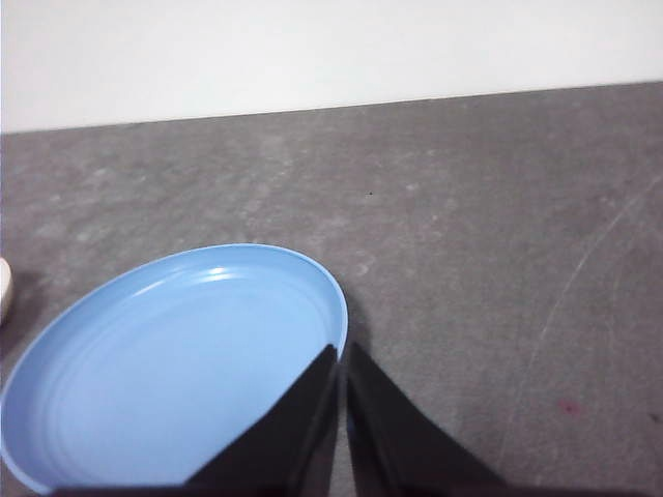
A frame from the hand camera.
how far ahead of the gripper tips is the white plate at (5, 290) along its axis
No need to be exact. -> 214 mm
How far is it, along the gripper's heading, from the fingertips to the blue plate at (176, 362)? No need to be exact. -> 148 mm
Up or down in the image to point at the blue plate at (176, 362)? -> down
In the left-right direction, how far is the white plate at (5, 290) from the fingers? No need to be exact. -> left 253 mm
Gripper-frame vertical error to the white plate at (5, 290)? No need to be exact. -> down 86 mm
